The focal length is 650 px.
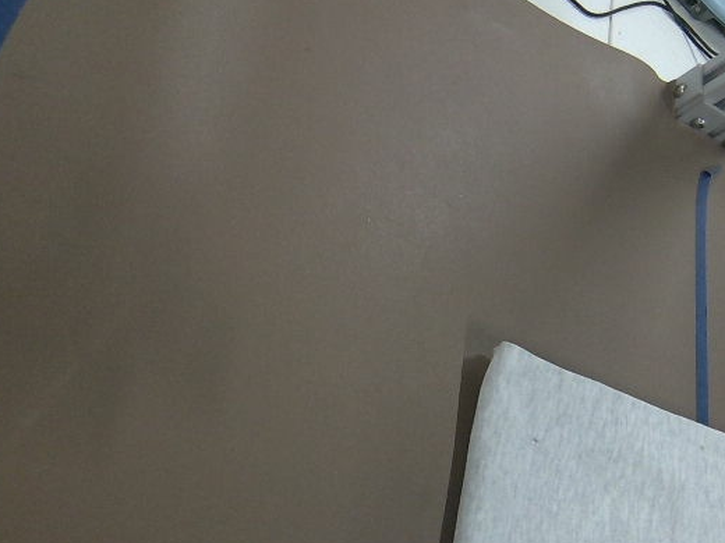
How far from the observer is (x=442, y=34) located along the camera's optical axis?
374 mm

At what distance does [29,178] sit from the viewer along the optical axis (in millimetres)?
255

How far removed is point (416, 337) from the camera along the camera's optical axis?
304 mm

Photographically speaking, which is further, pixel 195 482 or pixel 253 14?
pixel 253 14

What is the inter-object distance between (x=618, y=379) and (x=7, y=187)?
1.002ft

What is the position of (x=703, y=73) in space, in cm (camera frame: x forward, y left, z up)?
(42.4, -22.4, 13.1)

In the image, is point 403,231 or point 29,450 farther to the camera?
point 403,231

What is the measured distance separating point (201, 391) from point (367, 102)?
0.170 metres

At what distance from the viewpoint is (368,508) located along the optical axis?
268 millimetres

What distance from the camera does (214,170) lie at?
28.8 cm

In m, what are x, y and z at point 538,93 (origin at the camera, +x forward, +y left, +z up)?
(0.393, -0.107, 0.107)

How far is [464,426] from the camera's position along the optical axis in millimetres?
300

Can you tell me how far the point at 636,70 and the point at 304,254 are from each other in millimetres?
287

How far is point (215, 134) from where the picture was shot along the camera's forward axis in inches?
11.57

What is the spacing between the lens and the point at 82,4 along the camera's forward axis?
0.942 feet

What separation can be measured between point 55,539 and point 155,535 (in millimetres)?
33

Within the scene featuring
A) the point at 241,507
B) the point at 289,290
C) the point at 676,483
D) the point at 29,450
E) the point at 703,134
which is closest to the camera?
the point at 29,450

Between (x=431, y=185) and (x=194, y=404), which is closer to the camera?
(x=194, y=404)

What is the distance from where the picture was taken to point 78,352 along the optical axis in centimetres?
24.1

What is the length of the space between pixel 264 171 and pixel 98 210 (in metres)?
0.073

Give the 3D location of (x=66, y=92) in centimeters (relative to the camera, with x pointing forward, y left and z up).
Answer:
(27.1, 12.1, 7.3)

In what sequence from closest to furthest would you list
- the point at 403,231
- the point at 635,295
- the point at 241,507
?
the point at 241,507
the point at 403,231
the point at 635,295
